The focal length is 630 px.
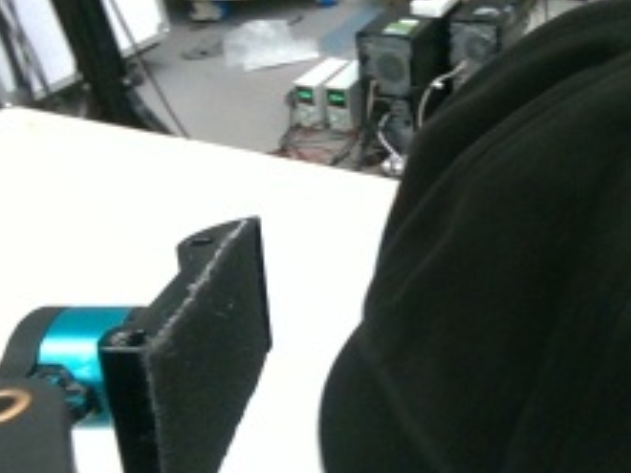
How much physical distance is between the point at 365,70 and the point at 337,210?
1226 mm

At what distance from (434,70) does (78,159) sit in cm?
121.3

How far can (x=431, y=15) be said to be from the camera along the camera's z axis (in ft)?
5.357

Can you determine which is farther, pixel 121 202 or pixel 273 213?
pixel 121 202

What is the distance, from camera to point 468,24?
65.26 inches

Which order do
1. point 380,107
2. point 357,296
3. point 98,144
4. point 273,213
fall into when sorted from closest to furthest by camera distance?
point 357,296 → point 273,213 → point 98,144 → point 380,107

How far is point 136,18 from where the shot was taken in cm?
236.4

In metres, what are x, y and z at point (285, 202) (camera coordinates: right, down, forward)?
(-0.025, -0.031, 0.572)

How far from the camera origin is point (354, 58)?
2.364 m

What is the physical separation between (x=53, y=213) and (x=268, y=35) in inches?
84.20

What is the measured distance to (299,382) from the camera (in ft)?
1.338

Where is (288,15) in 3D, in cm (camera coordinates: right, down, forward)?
(-11.3, -98.2, 279.9)

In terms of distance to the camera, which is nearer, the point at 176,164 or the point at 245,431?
the point at 245,431

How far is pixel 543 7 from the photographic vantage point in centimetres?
242.4

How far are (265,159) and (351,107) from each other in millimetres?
1263

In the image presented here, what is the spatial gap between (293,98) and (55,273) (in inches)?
58.43

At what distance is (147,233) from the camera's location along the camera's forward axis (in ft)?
1.852

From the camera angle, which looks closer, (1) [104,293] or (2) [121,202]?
(1) [104,293]

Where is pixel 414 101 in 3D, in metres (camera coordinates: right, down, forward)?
(0.271, -0.367, 1.670)

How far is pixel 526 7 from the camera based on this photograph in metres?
1.784

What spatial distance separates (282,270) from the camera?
0.496m

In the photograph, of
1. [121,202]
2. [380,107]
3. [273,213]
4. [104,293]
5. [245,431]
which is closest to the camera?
[245,431]

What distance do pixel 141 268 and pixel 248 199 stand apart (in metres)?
0.111
